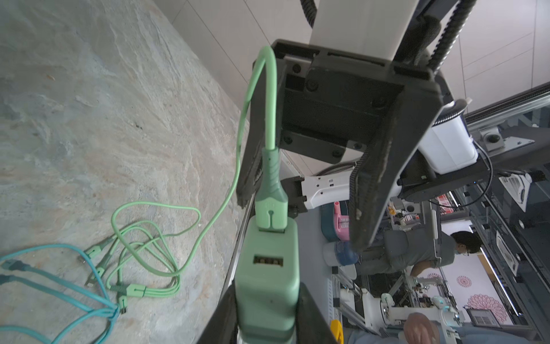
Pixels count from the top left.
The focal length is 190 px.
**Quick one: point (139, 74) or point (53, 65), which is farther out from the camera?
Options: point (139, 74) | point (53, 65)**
point (139, 74)

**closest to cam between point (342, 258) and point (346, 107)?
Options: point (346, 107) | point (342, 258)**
point (346, 107)

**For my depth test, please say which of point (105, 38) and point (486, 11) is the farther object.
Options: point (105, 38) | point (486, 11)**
point (486, 11)

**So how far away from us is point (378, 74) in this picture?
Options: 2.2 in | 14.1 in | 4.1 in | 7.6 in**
4.1 in

